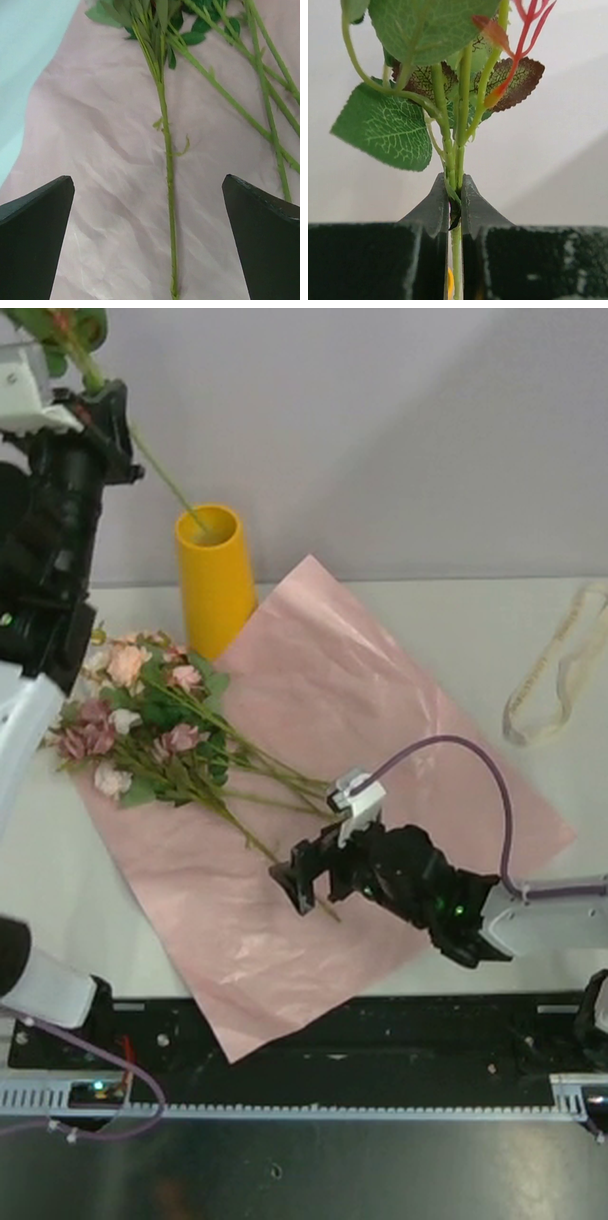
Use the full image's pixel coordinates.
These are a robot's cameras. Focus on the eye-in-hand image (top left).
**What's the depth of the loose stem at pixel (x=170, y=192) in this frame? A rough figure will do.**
Somewhere near 0.24 meters.

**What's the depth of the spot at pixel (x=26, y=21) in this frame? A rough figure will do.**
Somewhere near 0.42 meters.

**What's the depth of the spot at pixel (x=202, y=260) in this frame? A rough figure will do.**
Somewhere near 0.21 meters.

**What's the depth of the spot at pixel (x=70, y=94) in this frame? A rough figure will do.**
Somewhere near 0.31 meters.

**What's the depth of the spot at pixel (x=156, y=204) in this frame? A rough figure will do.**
Somewhere near 0.24 meters.

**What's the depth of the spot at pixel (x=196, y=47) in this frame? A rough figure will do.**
Somewhere near 0.30 meters.

